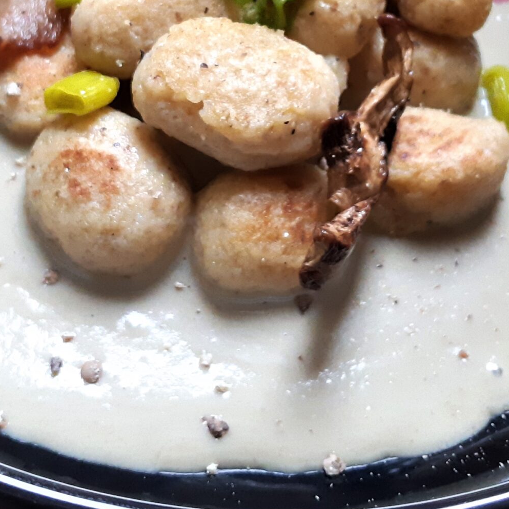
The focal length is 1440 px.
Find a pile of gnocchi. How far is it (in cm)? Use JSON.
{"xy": [239, 73], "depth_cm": 22.0}
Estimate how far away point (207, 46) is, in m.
0.224
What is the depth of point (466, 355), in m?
0.224
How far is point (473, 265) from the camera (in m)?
0.234
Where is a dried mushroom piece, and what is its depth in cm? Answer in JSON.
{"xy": [361, 154], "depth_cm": 21.7}
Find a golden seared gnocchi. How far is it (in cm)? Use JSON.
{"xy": [237, 93], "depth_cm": 21.9}
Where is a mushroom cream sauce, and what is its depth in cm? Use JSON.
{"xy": [166, 336], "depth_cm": 22.4}
